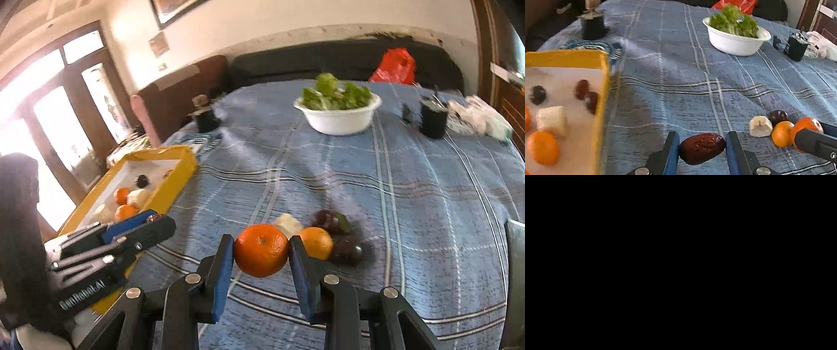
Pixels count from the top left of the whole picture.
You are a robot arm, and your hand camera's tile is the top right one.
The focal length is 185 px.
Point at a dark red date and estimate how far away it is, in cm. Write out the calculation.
Position in the image: (702, 148)
Edges: (697, 134), (706, 161)
Span in pixels = sqrt((706 - 697)^2 + (161 - 134)^2) = 28 px
Actual span: about 1.8 cm
Depth = focal length * actual span / span in pixels = 185 * 1.8 / 28 = 11.9 cm
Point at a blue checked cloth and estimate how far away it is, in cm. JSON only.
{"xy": [673, 72], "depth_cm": 29.4}
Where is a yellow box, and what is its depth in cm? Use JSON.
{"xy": [600, 97], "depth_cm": 17.8}
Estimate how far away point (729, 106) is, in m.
0.26
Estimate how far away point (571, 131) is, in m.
0.17
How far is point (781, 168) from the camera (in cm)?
19.3
